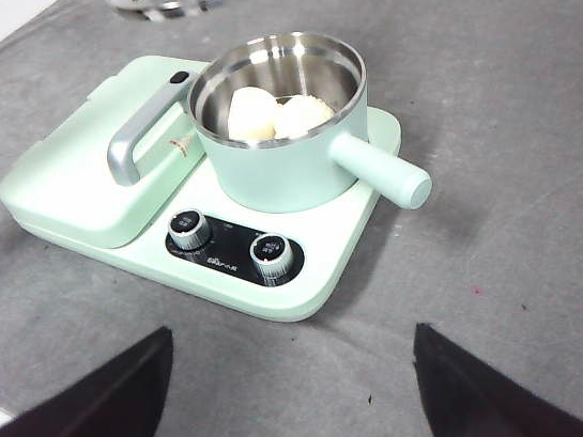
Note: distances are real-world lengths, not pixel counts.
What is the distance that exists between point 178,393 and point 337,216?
20.1cm

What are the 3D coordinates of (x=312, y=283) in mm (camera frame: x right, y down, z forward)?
(17, 52, 381)

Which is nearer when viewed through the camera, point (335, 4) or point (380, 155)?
point (380, 155)

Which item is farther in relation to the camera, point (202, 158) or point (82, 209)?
point (202, 158)

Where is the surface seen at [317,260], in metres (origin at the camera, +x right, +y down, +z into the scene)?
(0.021, 0.034, 0.395)

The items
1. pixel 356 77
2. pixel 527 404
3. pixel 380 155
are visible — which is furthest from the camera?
pixel 356 77

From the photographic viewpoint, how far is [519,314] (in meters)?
0.392

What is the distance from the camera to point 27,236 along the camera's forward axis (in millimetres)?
554

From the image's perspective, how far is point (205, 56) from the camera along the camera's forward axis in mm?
754

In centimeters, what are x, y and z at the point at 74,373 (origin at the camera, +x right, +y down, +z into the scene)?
(-19.3, 13.8, 42.8)

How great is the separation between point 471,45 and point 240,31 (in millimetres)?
356

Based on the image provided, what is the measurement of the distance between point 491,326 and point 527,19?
1.554ft

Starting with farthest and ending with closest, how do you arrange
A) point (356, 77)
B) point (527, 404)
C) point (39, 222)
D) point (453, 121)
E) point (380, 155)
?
point (453, 121)
point (39, 222)
point (356, 77)
point (380, 155)
point (527, 404)

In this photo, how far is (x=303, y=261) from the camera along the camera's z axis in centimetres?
39.4

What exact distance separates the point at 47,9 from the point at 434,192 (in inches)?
35.45

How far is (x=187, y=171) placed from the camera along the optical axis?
485 millimetres

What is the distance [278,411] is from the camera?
1.227 ft

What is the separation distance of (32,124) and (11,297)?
1.042 feet

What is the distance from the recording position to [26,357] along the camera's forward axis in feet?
1.469

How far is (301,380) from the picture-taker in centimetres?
38.7

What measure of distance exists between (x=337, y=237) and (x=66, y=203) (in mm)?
251

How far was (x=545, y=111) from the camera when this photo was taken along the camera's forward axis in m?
0.539
